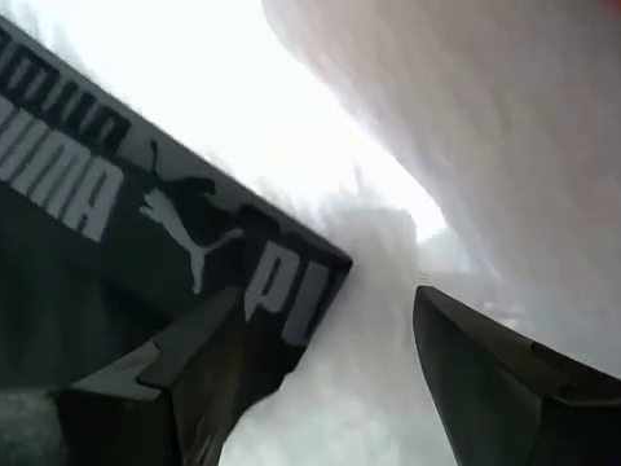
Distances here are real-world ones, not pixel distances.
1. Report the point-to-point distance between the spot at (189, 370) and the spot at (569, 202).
about 12.4 centimetres
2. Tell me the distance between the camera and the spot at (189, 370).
about 6.3 centimetres
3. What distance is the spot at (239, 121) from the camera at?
about 14.6 centimetres
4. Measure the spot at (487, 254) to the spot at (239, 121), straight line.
about 9.4 centimetres
